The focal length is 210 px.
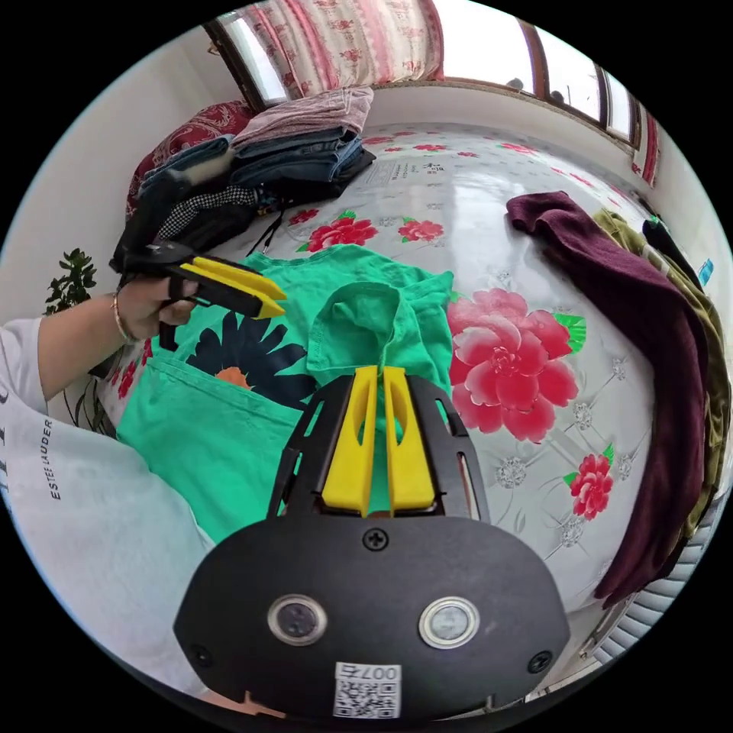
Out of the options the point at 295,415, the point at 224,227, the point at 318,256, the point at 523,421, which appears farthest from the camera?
the point at 224,227

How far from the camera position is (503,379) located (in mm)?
261

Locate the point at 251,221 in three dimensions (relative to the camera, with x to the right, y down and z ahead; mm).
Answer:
(-460, -601, 644)

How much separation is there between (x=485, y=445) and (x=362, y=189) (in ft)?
2.59

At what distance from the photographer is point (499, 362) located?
271 millimetres

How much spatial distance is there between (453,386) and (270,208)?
2.887 feet

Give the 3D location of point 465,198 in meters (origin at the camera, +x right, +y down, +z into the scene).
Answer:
(0.272, -0.491, 0.443)

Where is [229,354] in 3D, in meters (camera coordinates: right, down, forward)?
(-0.275, -0.040, 0.373)

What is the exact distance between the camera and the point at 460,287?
0.33m

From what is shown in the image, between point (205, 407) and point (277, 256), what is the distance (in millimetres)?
406

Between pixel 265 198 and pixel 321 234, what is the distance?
41.3cm

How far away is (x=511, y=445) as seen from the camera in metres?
0.23

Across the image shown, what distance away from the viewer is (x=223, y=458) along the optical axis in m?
0.29

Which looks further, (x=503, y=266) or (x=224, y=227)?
(x=224, y=227)

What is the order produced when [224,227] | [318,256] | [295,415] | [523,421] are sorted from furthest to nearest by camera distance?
[224,227] > [318,256] > [295,415] > [523,421]

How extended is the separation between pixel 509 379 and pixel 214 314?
2.008 ft

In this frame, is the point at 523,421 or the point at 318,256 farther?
the point at 318,256

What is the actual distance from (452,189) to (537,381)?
2.003 feet

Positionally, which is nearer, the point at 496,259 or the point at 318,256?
the point at 496,259

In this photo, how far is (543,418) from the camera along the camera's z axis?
0.748 ft

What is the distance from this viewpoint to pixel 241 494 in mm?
265

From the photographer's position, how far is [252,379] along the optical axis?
34.0 centimetres

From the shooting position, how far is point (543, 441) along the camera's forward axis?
0.22 metres
